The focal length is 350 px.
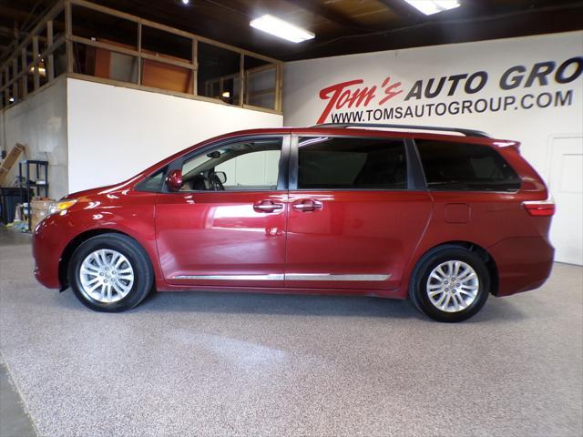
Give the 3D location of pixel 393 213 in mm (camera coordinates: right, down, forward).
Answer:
(761, -37, 2629)

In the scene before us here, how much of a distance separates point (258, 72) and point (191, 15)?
6.37ft

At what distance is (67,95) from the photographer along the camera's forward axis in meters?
5.21

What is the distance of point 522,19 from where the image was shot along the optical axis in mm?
5262

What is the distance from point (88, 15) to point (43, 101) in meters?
2.36

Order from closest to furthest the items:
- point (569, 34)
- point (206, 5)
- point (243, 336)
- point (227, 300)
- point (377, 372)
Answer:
point (377, 372)
point (243, 336)
point (227, 300)
point (569, 34)
point (206, 5)

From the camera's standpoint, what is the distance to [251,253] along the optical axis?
105 inches

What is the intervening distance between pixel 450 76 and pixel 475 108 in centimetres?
69

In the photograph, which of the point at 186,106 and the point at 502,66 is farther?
the point at 186,106

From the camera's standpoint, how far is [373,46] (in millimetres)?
6922

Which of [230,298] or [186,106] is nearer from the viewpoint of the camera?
[230,298]

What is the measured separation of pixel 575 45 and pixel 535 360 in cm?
457

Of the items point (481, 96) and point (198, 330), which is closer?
point (198, 330)

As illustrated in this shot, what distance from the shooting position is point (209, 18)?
280 inches

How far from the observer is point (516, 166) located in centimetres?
274

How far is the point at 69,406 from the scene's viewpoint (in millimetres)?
1671

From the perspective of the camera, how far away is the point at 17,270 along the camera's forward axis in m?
3.92

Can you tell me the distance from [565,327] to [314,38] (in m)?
6.95

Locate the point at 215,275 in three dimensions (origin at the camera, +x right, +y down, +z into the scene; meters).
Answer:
(-0.58, 0.44, 2.72)

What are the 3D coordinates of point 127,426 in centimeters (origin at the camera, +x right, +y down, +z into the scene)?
(-72, 92, 156)

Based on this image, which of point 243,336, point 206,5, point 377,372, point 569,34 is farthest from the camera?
point 206,5

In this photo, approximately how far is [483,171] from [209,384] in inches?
96.0

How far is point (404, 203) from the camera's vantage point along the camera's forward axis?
2.63 m
